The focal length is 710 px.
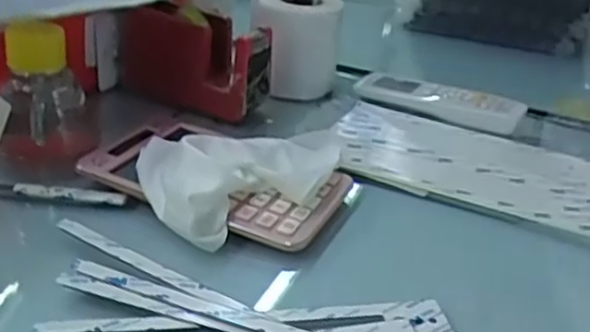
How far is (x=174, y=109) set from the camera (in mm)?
654

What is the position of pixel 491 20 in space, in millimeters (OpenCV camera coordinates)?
(252, -186, 904)

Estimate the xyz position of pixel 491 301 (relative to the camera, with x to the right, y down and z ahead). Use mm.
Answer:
(240, 165, 866)

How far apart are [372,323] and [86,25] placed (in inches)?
15.09

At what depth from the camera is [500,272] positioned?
0.840m

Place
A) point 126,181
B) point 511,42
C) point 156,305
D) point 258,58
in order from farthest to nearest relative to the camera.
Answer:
point 511,42 → point 258,58 → point 126,181 → point 156,305

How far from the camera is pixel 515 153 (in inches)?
24.19

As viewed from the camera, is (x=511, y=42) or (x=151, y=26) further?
(x=511, y=42)

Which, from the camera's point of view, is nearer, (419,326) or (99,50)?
(419,326)

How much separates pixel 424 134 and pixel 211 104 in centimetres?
19.1

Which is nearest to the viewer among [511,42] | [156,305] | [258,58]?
[156,305]

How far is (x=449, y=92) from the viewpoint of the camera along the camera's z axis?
2.157ft

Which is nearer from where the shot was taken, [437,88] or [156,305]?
[156,305]

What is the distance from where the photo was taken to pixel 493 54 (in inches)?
36.49

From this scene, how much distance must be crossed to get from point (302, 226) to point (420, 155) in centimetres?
16.7

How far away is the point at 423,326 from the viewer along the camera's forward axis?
402mm

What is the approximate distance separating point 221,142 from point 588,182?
0.297m

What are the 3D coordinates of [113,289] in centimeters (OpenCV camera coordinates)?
(-10.3, 7.0, 40.6)

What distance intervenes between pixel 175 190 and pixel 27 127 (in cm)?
14.8

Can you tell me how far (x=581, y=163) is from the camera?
1.958 feet

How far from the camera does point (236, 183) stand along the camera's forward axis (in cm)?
48.1

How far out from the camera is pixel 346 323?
400mm

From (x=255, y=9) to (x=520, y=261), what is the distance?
42.2 cm
